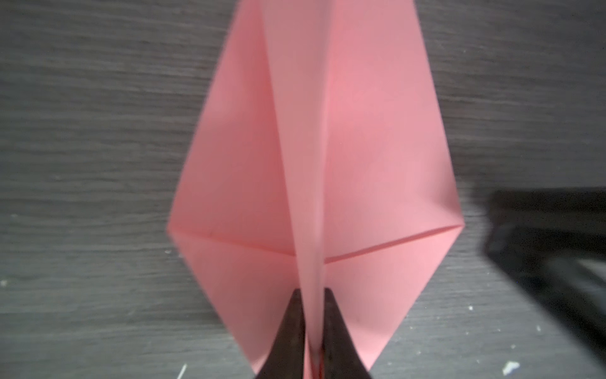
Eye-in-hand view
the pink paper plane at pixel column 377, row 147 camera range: 4 inches
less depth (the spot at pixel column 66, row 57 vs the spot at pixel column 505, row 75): The spot at pixel column 66, row 57
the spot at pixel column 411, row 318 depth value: 4 inches
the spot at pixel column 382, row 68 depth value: 4 inches
